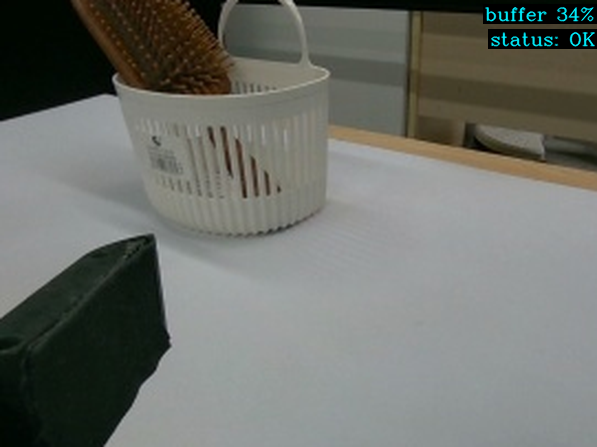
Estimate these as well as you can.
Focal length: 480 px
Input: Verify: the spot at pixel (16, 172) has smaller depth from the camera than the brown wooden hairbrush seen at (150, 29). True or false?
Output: false
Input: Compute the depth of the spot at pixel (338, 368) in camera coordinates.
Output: 9.1 inches from the camera.
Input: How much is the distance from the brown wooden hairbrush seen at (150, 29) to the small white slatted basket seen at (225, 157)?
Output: They're about 5.1 inches apart.
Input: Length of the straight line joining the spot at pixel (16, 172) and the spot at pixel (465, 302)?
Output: Approximately 16.7 inches.
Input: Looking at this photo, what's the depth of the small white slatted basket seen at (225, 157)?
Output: Its depth is about 12.3 inches.
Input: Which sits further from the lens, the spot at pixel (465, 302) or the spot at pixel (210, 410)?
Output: The spot at pixel (465, 302) is more distant.
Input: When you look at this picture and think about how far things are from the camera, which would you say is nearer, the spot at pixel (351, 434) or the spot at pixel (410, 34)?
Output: The spot at pixel (351, 434) sits closer.
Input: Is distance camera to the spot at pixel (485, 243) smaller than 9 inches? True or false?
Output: false
